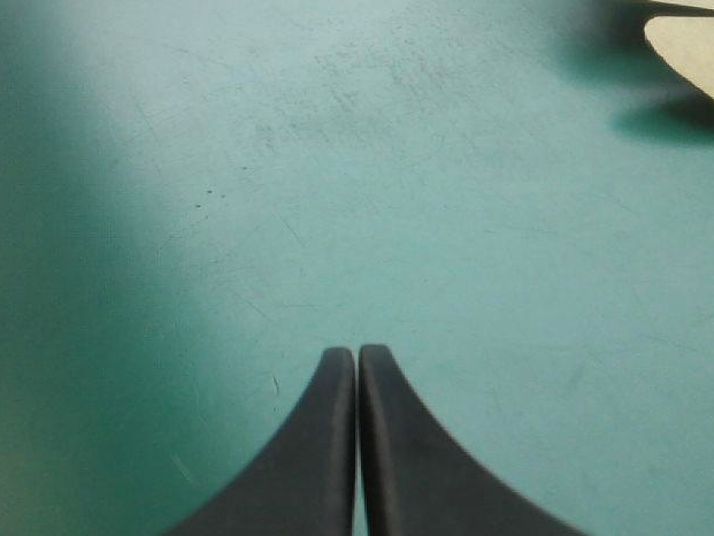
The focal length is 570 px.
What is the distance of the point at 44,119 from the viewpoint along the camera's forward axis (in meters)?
0.430

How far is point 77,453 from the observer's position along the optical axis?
26.9 cm

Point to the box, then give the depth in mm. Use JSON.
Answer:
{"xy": [691, 43], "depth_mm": 371}

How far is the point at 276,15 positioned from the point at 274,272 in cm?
29.6

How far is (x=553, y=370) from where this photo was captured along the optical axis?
28.0cm

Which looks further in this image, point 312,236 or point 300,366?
point 312,236

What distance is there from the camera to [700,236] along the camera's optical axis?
0.324 m

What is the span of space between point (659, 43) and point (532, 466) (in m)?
0.297

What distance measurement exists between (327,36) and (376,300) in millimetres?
279

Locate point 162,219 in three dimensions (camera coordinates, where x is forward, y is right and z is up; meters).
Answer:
(0.358, -0.123, 0.031)

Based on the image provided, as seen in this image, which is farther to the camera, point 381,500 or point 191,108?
point 191,108

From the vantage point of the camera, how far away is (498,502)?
67mm

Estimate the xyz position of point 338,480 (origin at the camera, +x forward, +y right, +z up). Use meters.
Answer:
(0.072, -0.002, -0.026)

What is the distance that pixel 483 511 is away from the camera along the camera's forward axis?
0.065 metres

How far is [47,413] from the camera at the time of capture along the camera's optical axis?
0.282m

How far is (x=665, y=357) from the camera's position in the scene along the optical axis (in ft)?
0.923

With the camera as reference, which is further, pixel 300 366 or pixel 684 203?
pixel 684 203

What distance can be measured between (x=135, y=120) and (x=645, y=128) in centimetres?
36.3
